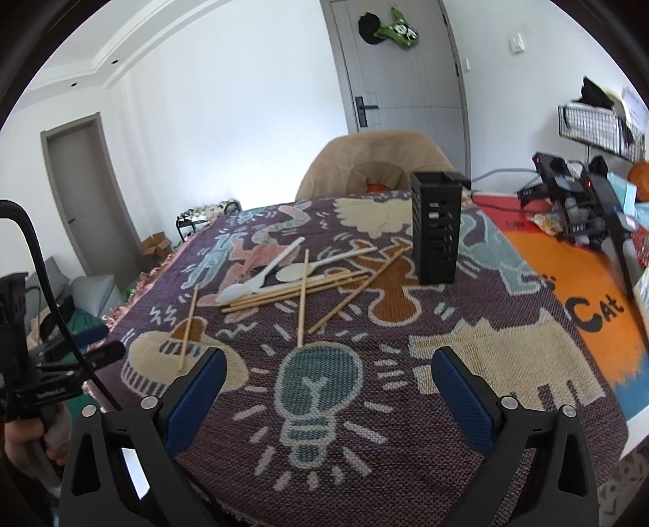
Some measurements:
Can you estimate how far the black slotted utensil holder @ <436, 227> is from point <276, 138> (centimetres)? ~182.4 centimeters
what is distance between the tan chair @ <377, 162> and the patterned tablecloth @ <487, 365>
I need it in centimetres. ~74.2 centimeters
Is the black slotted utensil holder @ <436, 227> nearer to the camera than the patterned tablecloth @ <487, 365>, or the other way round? the patterned tablecloth
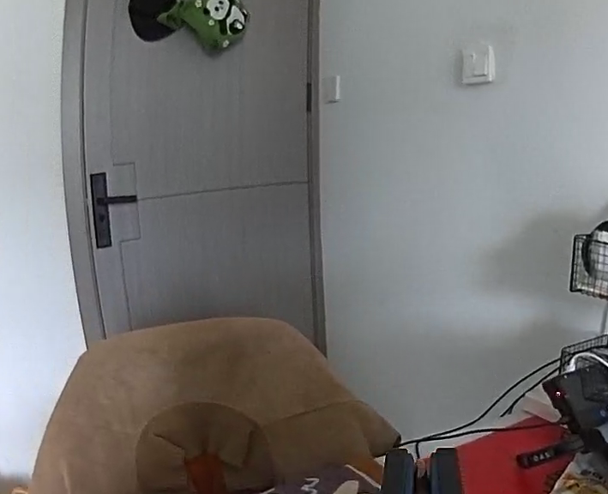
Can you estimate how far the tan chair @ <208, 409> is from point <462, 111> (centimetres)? ~87.4 centimeters
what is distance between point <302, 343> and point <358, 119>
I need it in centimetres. ~100.3 centimeters
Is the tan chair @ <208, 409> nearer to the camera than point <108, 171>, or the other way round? the tan chair @ <208, 409>
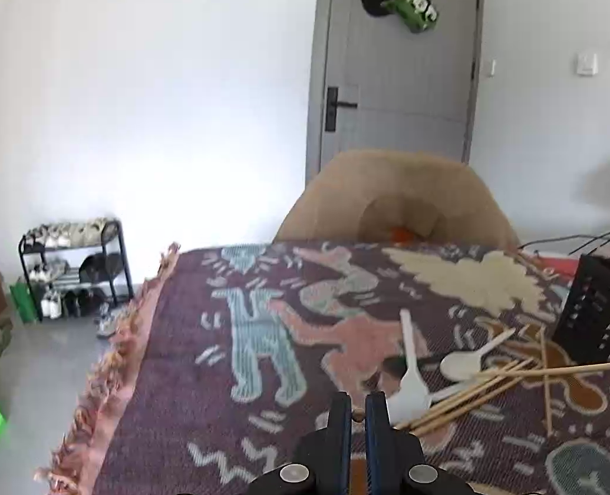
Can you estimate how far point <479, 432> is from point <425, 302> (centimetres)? ~23.4 centimeters
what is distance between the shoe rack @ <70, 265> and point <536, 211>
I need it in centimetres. ~239.9 centimeters
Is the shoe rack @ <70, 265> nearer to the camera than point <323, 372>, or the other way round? point <323, 372>
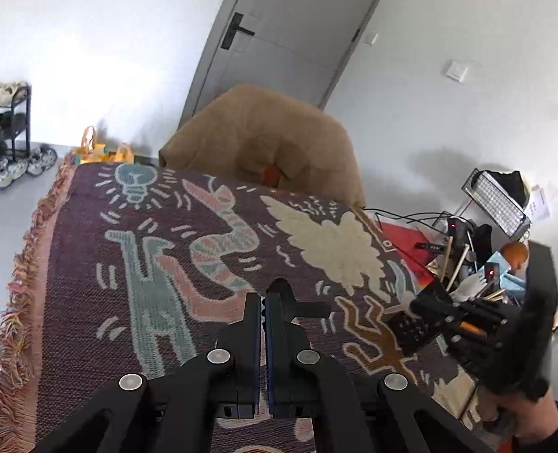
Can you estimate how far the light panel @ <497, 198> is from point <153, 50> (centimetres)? ~173.1 centimeters
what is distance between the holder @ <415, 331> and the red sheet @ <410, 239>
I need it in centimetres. ~43.6 centimeters
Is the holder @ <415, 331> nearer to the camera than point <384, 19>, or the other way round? the holder @ <415, 331>
